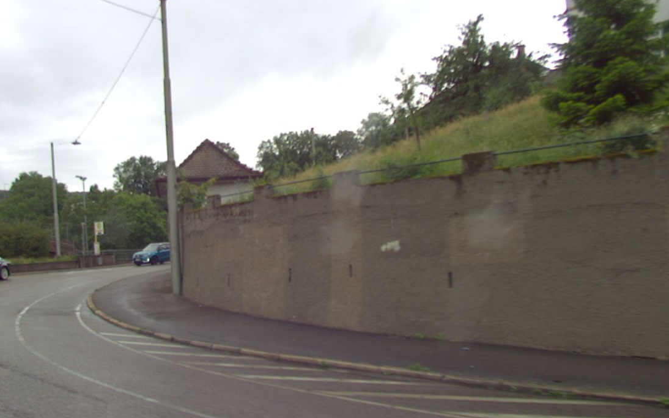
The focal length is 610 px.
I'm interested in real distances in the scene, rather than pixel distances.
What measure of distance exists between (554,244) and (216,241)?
32.2ft

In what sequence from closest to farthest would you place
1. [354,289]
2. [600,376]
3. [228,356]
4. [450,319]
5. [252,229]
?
[600,376] < [228,356] < [450,319] < [354,289] < [252,229]

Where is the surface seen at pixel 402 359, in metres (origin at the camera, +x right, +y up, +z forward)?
(1.10, -2.45, 10.39)

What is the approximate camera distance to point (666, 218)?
1019 centimetres

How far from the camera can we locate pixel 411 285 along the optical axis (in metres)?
12.2

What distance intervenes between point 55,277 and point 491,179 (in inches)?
1435

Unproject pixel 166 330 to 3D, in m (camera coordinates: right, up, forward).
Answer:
(-4.23, -2.97, 14.80)

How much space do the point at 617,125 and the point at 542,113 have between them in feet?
16.1

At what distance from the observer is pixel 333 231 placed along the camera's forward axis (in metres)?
13.7

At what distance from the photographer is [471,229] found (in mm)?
11657

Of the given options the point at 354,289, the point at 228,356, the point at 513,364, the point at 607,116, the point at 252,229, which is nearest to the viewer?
the point at 513,364

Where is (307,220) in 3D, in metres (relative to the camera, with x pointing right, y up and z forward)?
(-0.66, -0.25, 14.27)

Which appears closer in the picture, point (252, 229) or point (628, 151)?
point (628, 151)

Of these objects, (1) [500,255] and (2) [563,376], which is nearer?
(2) [563,376]

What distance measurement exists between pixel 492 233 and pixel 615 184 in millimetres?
1986

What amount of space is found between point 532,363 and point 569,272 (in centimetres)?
168

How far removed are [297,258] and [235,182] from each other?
1037 cm

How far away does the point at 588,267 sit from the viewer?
34.7 ft

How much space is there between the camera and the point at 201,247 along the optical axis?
1876 cm

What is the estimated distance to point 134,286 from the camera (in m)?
30.0

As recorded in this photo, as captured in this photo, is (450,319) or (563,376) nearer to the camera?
(563,376)

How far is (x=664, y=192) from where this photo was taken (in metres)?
10.2

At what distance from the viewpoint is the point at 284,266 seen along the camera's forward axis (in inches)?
579
